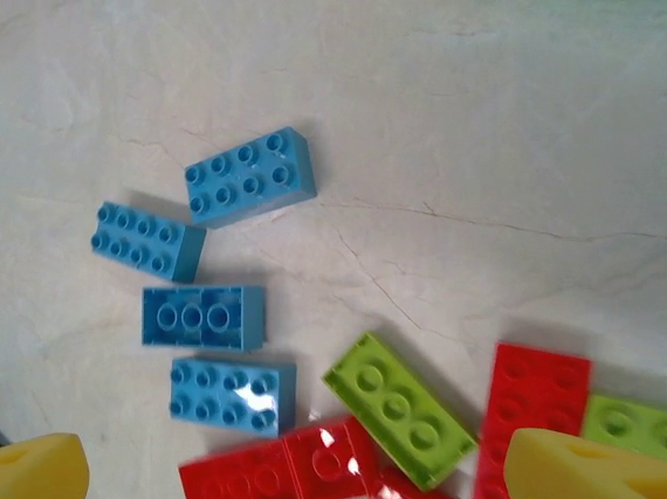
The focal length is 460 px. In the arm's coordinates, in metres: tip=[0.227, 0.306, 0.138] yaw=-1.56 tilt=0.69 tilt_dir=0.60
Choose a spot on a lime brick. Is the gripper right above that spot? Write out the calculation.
Lime brick: at (413, 427)
Spot straight below the gripper: (407, 386)
Gap right in the image ~ 0.003 m
Gap up in the image ~ -0.017 m
Image right, in the arm's axes = (cos(yaw), sin(yaw)) = (cos(-1.56), sin(-1.56)) = (0.011, -1.000)
Image up, in the arm's axes = (-sin(yaw), cos(yaw)) = (1.000, 0.011)
Move = gap right * image right + gap up * image up = 0.003 * (0.011, -1.000) + (-0.017) * (1.000, 0.011) = (-0.017, -0.003) m
Target = tip + move = (0.227, 0.306) + (-0.017, -0.003) = (0.210, 0.303) m
Length of the move = sqrt((-0.017)**2 + (-0.003)**2) = 0.017 m
Lined up (within 0.02 m)? 0.017 < 0.02, so yes
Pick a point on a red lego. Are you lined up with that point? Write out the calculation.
Red lego: at (541, 386)
Spot straight below the gripper: (407, 386)
Gap right in the image ~ 0.051 m
Gap up in the image ~ 0.002 m
Image right, in the arm's axes = (cos(yaw), sin(yaw)) = (cos(-1.56), sin(-1.56)) = (0.011, -1.000)
Image up, in the arm's axes = (-sin(yaw), cos(yaw)) = (1.000, 0.011)
Move = gap right * image right + gap up * image up = 0.051 * (0.011, -1.000) + 0.002 * (1.000, 0.011) = (0.003, -0.051) m
Target = tip + move = (0.227, 0.306) + (0.003, -0.051) = (0.230, 0.255) m
Length of the move = sqrt(0.003**2 + (-0.051)**2) = 0.051 m
Lined up (within 0.02 m)? 0.051 >= 0.02, so no
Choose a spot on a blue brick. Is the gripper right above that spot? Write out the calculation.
Blue brick: at (262, 175)
Spot straight below the gripper: (407, 386)
Gap right in the image ~ -0.062 m
Gap up in the image ~ 0.099 m
Image right, in the arm's axes = (cos(yaw), sin(yaw)) = (cos(-1.56), sin(-1.56)) = (0.011, -1.000)
Image up, in the arm's axes = (-sin(yaw), cos(yaw)) = (1.000, 0.011)
Move = gap right * image right + gap up * image up = -0.062 * (0.011, -1.000) + 0.099 * (1.000, 0.011) = (0.098, 0.063) m
Target = tip + move = (0.227, 0.306) + (0.098, 0.063) = (0.325, 0.369) m
Length of the move = sqrt(0.098**2 + 0.063**2) = 0.117 m
Lined up (within 0.02 m)? 0.117 >= 0.02, so no
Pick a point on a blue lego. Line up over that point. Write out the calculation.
Blue lego: at (213, 318)
Spot straight below the gripper: (407, 386)
Gap right in the image ~ -0.091 m
Gap up in the image ~ 0.031 m
Image right, in the arm's axes = (cos(yaw), sin(yaw)) = (cos(-1.56), sin(-1.56)) = (0.011, -1.000)
Image up, in the arm's axes = (-sin(yaw), cos(yaw)) = (1.000, 0.011)
Move = gap right * image right + gap up * image up = -0.091 * (0.011, -1.000) + 0.031 * (1.000, 0.011) = (0.030, 0.091) m
Target = tip + move = (0.227, 0.306) + (0.030, 0.091) = (0.257, 0.397) m
Length of the move = sqrt(0.030**2 + 0.091**2) = 0.096 m
Lined up before moving (within 0.02 m)? 0.096 >= 0.02, so no
